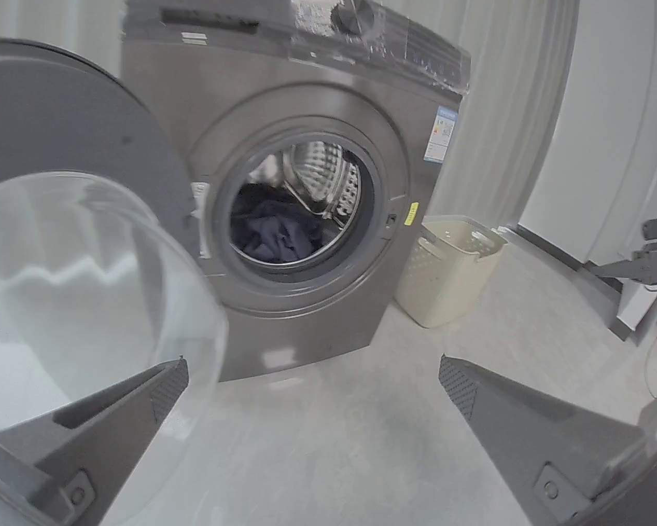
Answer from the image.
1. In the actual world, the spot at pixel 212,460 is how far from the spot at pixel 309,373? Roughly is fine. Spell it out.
Thirteen inches.
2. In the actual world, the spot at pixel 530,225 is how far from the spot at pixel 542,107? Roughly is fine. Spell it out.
Forty-two inches.
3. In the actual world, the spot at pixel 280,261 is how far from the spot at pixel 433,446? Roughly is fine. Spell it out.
Twenty-four inches.
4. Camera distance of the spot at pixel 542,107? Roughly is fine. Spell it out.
Fifty-nine inches.
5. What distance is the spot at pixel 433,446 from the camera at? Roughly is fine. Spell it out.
Twenty-four inches.
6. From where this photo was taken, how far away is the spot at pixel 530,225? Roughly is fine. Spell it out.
Eighty-five inches.
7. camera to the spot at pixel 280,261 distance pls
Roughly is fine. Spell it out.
Twenty-three inches.
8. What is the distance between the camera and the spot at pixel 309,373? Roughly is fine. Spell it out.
Twenty-nine inches.
